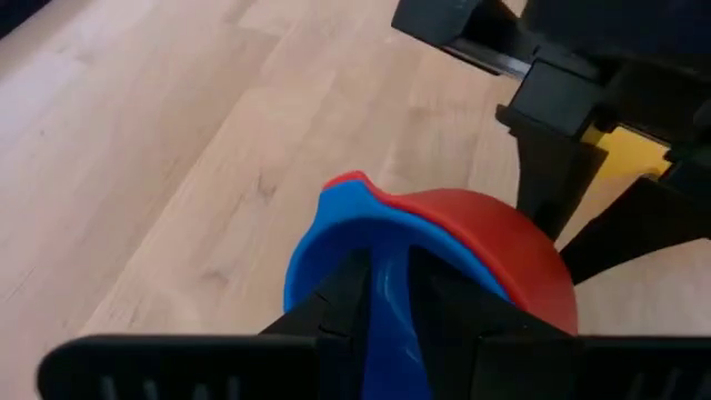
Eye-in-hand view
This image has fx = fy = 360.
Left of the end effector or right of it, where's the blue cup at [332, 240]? Left
